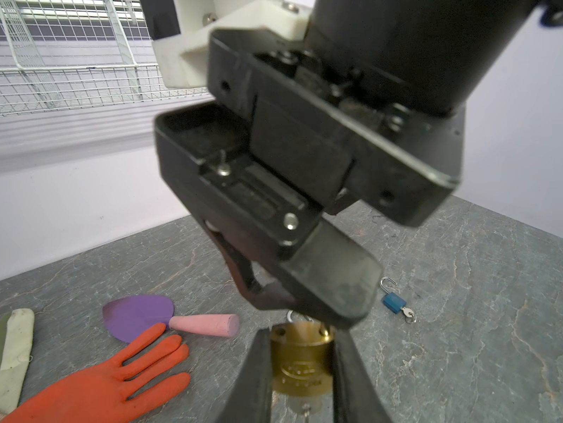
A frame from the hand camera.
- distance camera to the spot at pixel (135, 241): 53.0 cm.
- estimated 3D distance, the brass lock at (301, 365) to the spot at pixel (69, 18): 56.8 cm.
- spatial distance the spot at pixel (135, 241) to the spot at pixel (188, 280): 18.8 cm.
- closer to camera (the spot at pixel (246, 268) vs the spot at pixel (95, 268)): The spot at pixel (246, 268).
